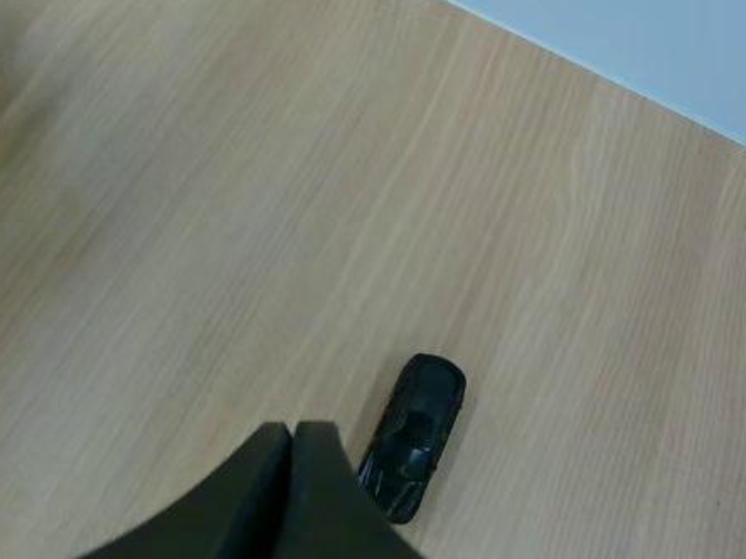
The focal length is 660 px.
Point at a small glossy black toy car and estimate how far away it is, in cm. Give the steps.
Position in the image: (410, 438)
Endpoints: (379, 423), (442, 451)
Apparent size = sqrt((442 - 379)**2 + (451 - 423)**2) = 69 px
Actual size ~ 2.7 cm
Distance = focal length * actual size / apparent size = 660 * 2.7 / 69 = 25.8 cm
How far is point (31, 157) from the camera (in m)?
0.293
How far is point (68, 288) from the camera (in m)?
0.275
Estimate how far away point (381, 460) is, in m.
0.254
